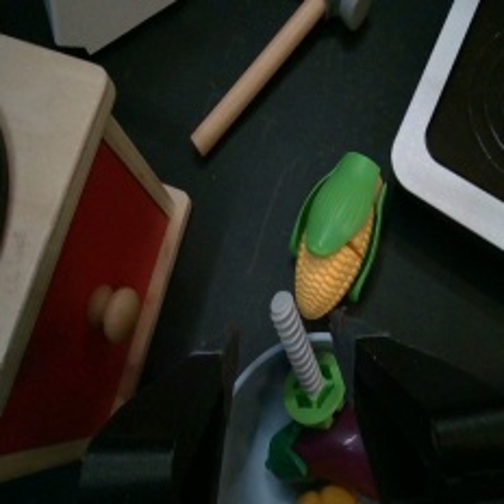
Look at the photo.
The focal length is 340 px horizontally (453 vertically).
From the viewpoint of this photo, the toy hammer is 25.9cm away.
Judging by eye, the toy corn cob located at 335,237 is 20.2cm from the camera.
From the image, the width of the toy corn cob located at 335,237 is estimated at 5.3cm.
